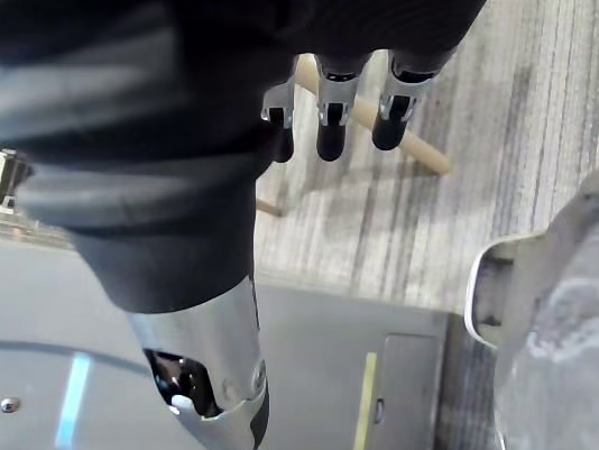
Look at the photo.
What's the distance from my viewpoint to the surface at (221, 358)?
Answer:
Approximately 6.0 cm.
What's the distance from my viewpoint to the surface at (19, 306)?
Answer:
Approximately 16.3 cm.
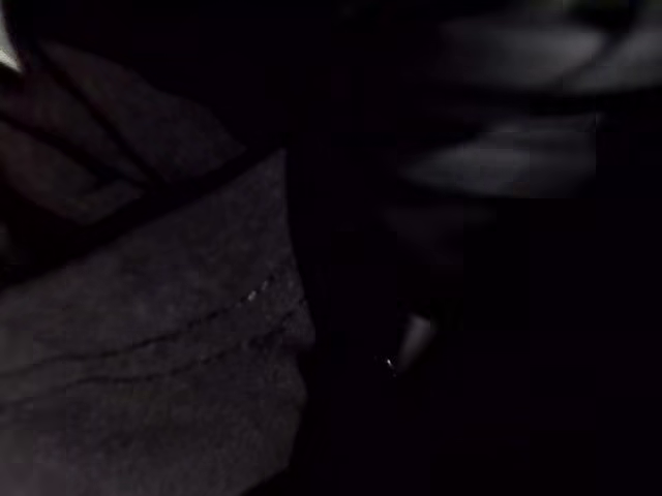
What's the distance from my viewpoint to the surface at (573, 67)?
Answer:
Approximately 11.3 cm.
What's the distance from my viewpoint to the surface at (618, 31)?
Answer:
Approximately 10.7 cm.
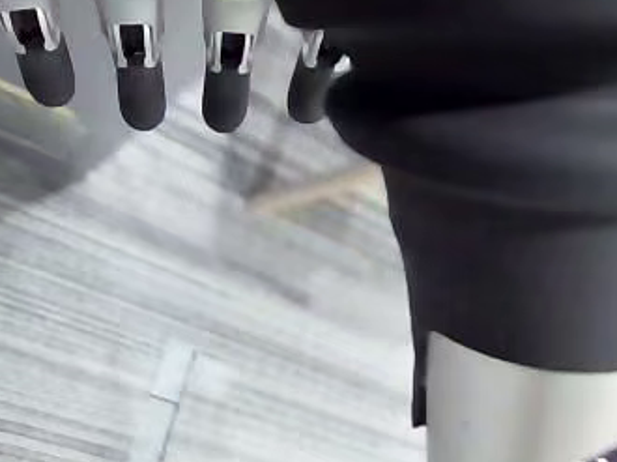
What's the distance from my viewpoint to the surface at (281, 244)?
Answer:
Approximately 65.3 cm.
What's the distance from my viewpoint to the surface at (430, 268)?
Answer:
Approximately 6.8 cm.
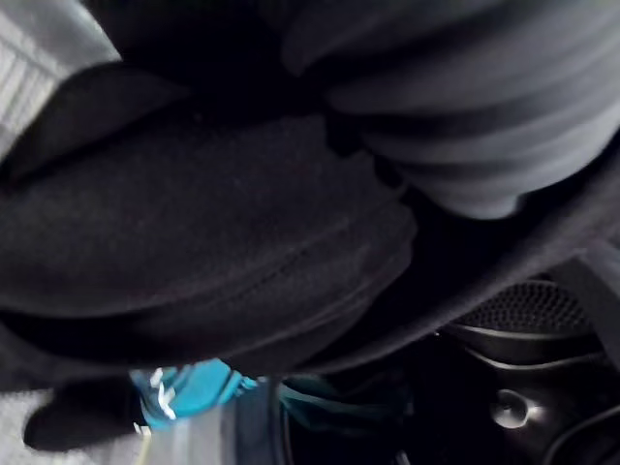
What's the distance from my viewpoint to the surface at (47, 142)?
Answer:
Approximately 6.0 cm.
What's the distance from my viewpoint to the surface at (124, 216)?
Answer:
Approximately 6.0 cm.
